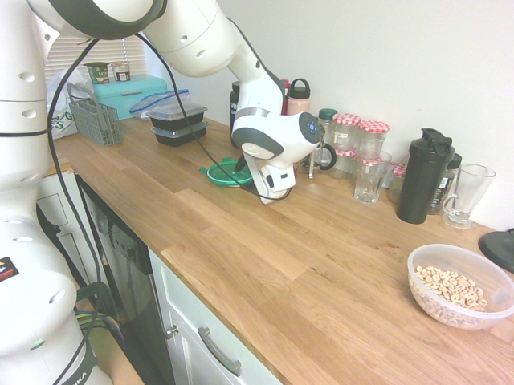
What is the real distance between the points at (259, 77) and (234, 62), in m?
0.07
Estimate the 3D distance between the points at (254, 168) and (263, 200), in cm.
8.6
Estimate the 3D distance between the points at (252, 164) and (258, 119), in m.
0.21
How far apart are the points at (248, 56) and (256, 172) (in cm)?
30.3
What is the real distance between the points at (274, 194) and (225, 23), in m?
0.41
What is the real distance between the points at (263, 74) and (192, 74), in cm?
20.5
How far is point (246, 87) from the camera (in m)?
0.65
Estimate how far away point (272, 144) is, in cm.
62.6
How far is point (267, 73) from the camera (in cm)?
64.5
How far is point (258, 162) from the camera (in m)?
0.74
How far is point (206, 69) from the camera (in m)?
0.46
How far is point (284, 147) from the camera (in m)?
0.64
